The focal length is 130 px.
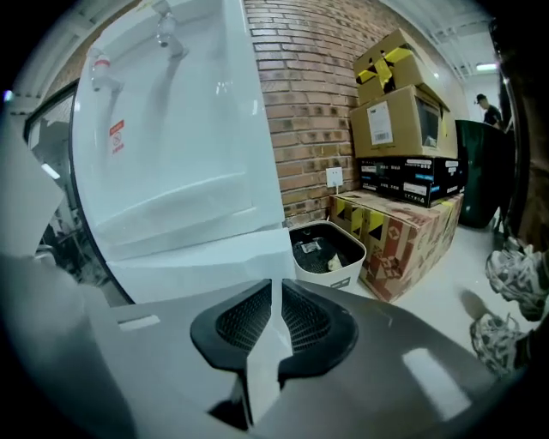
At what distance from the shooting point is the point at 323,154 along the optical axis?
0.529m

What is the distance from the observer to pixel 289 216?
1.917 feet

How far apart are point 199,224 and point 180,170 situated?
67mm

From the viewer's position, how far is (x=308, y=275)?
268 mm

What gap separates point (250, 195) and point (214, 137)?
73 millimetres

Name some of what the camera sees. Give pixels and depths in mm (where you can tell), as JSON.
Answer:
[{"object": "small white waste bin", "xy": [325, 253], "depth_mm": 426}, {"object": "door", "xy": [206, 261]}]

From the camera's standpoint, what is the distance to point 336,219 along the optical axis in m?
0.547

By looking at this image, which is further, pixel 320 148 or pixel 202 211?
pixel 320 148

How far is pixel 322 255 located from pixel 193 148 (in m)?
0.447

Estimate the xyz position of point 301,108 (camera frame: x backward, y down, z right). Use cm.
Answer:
(-45.3, -46.1, 10.8)

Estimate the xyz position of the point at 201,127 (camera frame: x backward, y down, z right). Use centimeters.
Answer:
(-11.1, -9.5, -8.0)

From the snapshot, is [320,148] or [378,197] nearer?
[378,197]

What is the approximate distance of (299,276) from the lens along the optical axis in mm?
279

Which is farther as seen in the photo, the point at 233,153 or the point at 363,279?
the point at 363,279

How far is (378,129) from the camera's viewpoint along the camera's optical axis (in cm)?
36.1

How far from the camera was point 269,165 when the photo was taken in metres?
0.117

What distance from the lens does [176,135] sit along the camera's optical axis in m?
0.108

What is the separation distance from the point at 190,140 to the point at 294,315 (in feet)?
0.633
